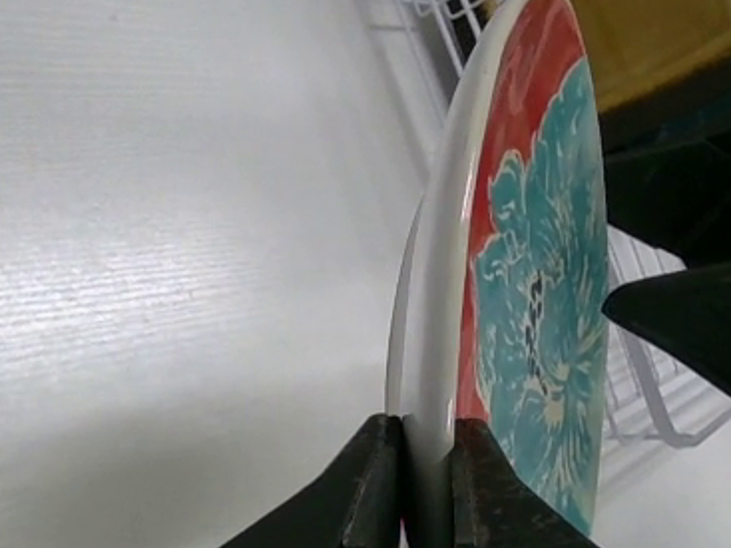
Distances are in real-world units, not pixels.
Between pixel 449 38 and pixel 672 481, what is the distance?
369 mm

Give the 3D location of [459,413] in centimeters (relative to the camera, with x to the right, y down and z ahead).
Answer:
(1.7, 2.6, 14.0)

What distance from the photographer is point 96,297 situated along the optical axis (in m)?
0.362

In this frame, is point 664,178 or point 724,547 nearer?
point 664,178

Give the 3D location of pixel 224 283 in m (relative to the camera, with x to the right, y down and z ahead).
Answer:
(-0.070, 0.006, 0.402)

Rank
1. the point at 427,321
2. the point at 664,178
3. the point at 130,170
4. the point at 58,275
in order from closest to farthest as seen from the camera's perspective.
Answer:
the point at 427,321, the point at 664,178, the point at 58,275, the point at 130,170

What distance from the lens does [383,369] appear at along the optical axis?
0.442 meters

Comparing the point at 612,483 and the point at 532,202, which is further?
the point at 612,483

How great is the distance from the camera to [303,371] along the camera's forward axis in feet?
1.352

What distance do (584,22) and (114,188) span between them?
0.298 meters

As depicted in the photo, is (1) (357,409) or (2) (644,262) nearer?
(1) (357,409)

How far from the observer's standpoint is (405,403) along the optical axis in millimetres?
136

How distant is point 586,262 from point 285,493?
0.203 meters

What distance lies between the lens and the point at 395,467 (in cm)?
12.4

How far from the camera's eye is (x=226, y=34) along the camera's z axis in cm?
45.4

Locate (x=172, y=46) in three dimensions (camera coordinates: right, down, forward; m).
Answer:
(-0.099, -0.117, 0.431)

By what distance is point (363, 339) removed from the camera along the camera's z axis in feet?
1.448

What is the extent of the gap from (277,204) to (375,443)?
0.324 metres

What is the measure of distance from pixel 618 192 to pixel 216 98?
8.83 inches

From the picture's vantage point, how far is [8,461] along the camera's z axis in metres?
0.320

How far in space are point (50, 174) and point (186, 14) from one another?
0.127 m

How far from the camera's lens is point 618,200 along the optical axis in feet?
1.069

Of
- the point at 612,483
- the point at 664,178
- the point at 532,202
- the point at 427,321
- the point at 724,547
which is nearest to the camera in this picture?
the point at 427,321
